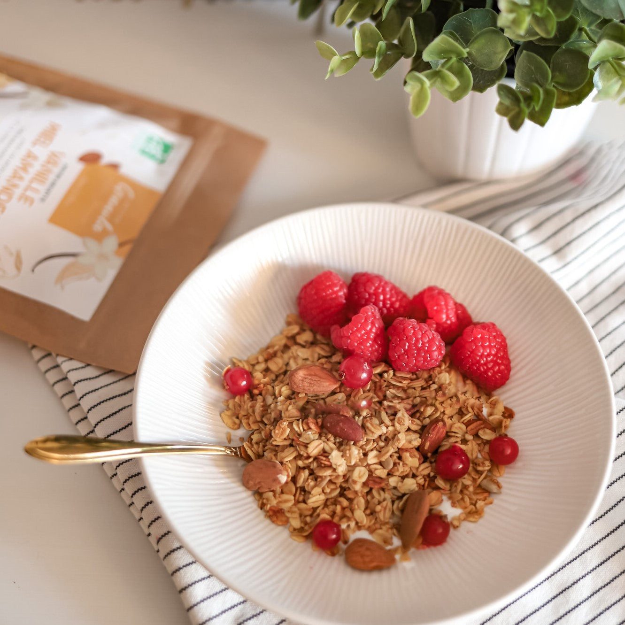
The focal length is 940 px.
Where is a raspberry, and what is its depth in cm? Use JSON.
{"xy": [482, 356], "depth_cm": 40.7}
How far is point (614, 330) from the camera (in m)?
0.447
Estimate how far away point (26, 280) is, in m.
0.457
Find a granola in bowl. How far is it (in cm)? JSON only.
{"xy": [366, 442], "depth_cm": 39.6}
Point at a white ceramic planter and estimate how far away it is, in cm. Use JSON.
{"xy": [491, 138], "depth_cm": 45.3}
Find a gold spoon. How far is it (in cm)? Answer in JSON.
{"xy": [115, 450], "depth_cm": 36.4}
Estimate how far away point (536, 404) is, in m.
0.409
